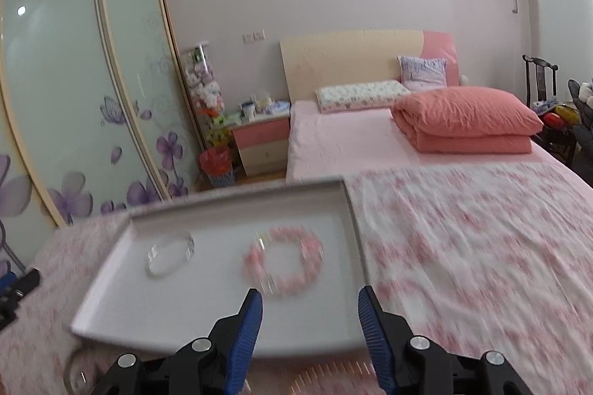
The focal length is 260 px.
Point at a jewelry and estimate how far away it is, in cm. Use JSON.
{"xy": [269, 285], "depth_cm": 23.8}
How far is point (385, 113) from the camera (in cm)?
149.6
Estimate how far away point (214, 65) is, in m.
1.792
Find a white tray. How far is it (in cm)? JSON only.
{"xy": [126, 307], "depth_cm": 23.6}
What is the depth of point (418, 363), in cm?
6.7
